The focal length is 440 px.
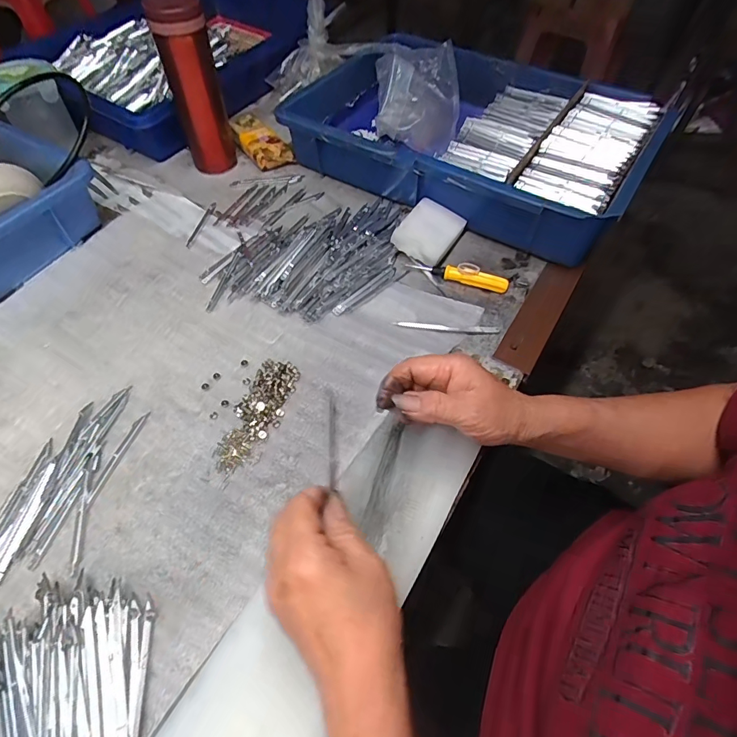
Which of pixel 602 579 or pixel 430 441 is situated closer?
pixel 602 579

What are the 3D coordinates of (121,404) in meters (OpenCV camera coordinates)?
(-0.225, 0.033, 0.401)

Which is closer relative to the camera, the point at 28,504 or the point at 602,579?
the point at 602,579

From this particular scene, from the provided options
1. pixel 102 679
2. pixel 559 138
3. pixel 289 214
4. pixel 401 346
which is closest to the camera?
pixel 102 679

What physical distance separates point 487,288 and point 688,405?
0.698 ft

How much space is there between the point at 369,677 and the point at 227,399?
26.2cm

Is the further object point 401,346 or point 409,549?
point 401,346

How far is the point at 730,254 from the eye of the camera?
1185mm

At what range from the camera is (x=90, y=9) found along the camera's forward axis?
1.522m

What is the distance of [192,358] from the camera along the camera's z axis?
17.00 inches

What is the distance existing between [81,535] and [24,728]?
0.381ft

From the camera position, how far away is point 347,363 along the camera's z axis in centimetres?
42.1

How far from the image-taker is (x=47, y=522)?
13.42 inches

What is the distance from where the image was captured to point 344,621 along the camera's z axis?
0.711 ft

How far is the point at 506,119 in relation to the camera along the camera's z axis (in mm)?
551

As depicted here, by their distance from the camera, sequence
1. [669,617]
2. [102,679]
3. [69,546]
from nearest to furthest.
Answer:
[669,617]
[102,679]
[69,546]

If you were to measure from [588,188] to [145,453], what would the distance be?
0.492 m

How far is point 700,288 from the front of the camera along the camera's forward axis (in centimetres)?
119.4

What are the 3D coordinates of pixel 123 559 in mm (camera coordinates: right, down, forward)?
(-184, 143, 330)

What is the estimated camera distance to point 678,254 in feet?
3.879

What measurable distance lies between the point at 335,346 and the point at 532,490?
1.262 feet

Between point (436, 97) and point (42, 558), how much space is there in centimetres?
64.7

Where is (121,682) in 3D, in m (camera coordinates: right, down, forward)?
(-0.160, 0.203, 0.285)
